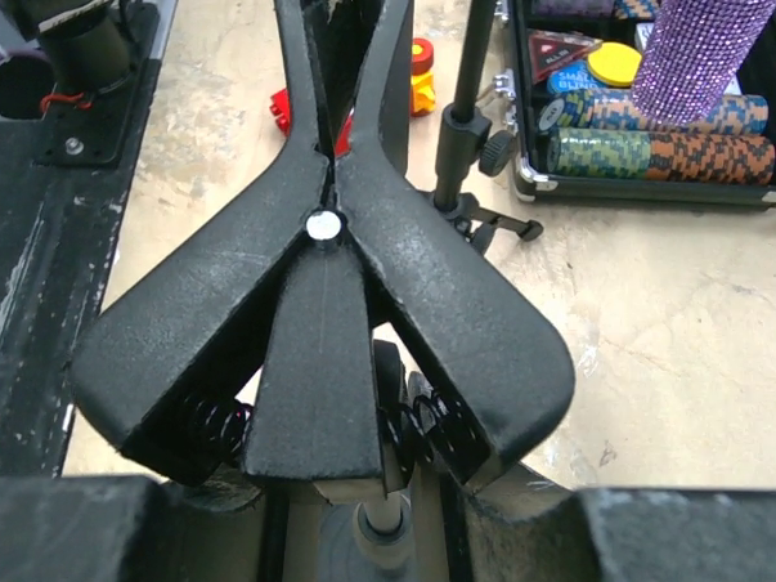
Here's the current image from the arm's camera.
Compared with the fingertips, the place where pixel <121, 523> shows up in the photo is lower.
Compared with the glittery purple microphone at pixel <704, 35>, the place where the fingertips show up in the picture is lower.
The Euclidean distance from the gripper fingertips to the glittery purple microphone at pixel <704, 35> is 191 mm.
